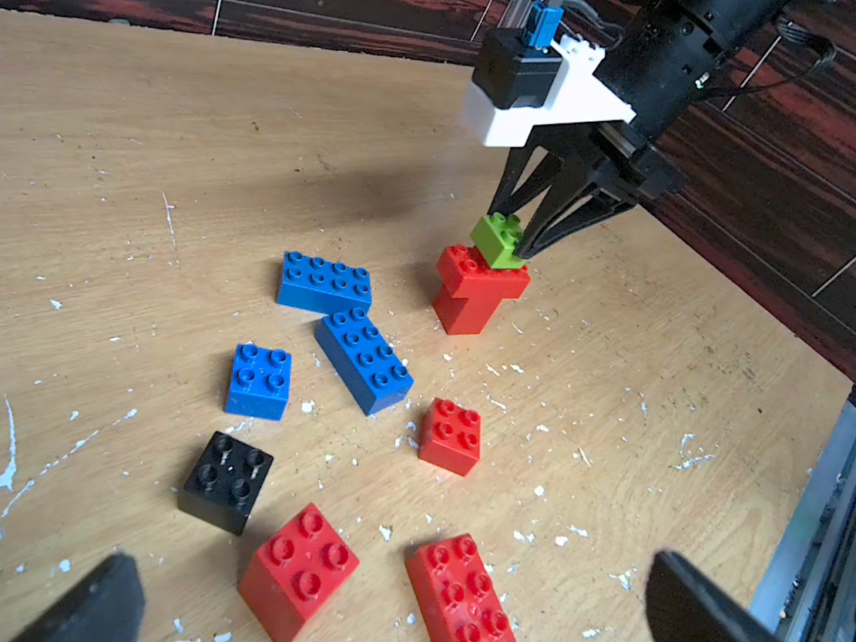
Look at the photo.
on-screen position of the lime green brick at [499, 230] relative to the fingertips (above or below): Above.
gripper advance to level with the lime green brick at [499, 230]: 25.9 centimetres.
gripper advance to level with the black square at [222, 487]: 10.5 centimetres.
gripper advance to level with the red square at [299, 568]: 7.2 centimetres.
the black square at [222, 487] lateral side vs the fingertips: Left.
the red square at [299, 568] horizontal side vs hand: Left.
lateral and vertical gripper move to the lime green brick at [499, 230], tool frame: 8.3 centimetres right / 4.0 centimetres down.
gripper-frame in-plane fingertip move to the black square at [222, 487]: 6.8 centimetres left / 9.4 centimetres down.
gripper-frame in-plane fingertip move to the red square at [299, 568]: 3.0 centimetres left / 10.0 centimetres down.
